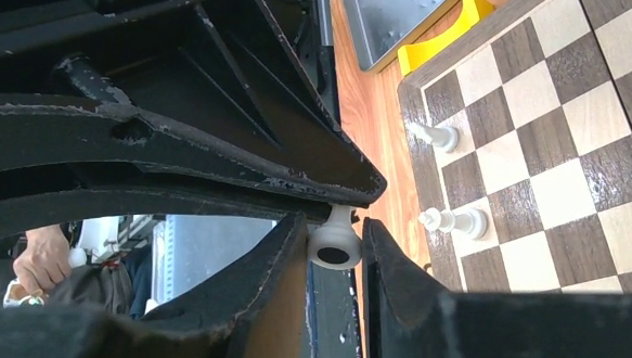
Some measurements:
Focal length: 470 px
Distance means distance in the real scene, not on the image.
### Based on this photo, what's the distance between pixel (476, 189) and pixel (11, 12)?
around 249 millimetres

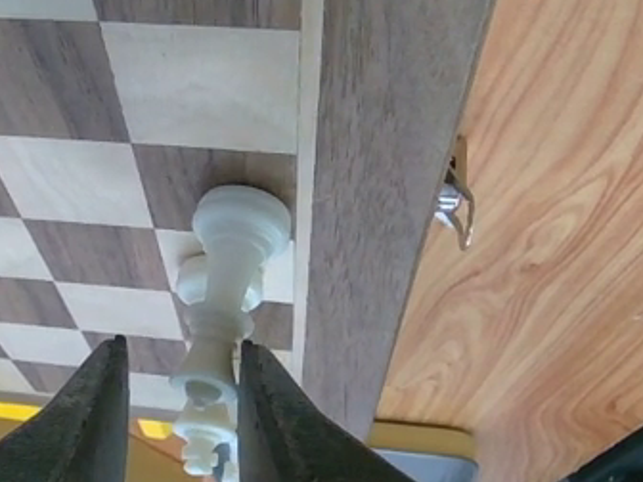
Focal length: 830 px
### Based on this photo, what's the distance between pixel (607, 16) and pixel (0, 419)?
around 276 millimetres

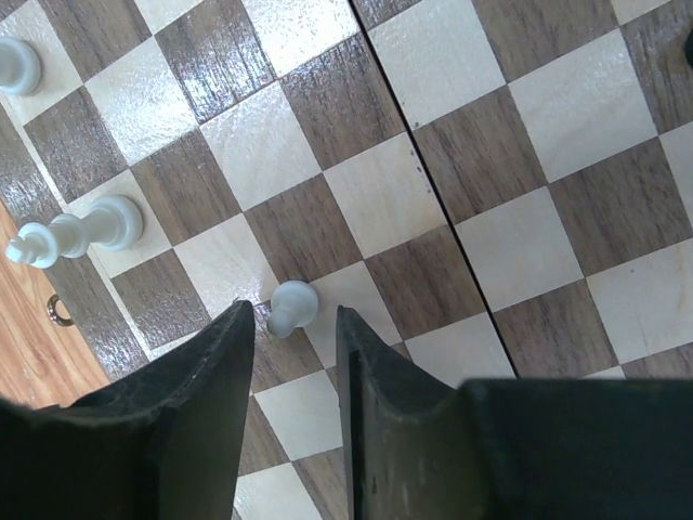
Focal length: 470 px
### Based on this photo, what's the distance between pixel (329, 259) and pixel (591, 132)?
around 83 millimetres

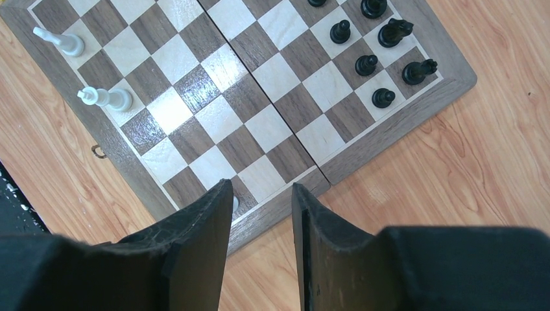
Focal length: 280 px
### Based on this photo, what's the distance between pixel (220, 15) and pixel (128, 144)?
around 134 millimetres

